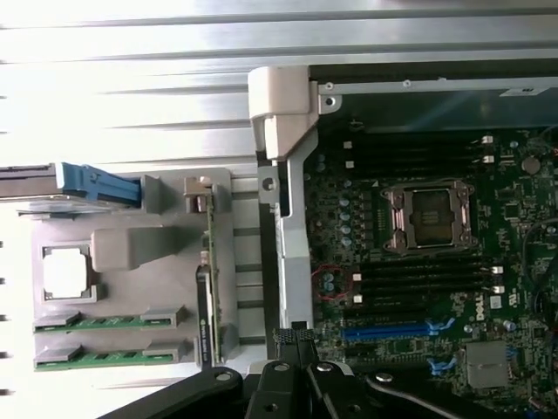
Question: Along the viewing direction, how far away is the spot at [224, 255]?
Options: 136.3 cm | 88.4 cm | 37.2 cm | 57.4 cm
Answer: 37.2 cm

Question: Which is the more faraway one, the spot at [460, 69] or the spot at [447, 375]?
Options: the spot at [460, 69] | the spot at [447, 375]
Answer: the spot at [447, 375]

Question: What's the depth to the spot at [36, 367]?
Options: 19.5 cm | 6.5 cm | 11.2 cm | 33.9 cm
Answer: 33.9 cm

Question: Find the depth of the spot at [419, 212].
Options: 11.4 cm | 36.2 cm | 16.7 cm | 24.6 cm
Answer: 36.2 cm

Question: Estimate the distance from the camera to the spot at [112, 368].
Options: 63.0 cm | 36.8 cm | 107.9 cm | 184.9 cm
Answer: 36.8 cm

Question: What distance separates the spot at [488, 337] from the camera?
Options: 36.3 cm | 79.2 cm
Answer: 36.3 cm

